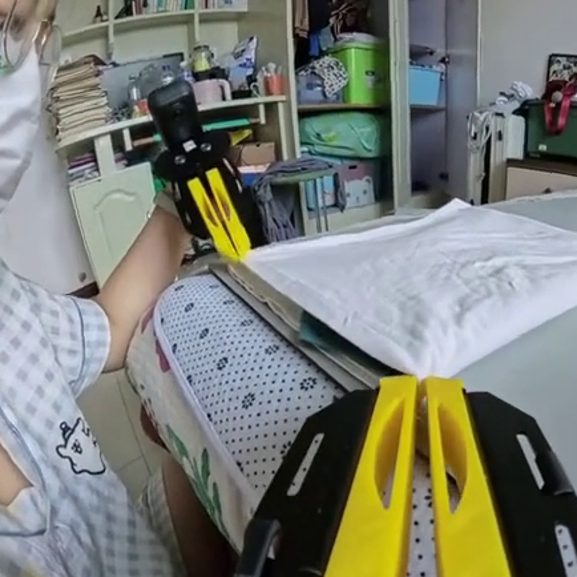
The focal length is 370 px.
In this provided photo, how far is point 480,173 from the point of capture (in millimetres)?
2970

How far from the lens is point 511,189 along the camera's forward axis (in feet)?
8.598

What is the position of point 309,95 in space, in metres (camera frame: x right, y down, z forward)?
(0.074, -1.736, 3.306)

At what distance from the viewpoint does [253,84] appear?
127.58 inches

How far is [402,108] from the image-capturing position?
3387 millimetres

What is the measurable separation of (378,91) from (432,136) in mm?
1004

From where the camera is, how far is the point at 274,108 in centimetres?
323.8

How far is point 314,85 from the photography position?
3.292 meters

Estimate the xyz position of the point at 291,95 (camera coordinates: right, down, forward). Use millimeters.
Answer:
(-71, -1638, 3142)

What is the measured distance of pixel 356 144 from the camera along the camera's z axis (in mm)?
3579

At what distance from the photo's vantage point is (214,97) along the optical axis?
298.9 cm

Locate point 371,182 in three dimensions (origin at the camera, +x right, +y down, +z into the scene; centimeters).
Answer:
(79.7, -111.7, 386.7)

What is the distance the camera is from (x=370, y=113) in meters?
3.590
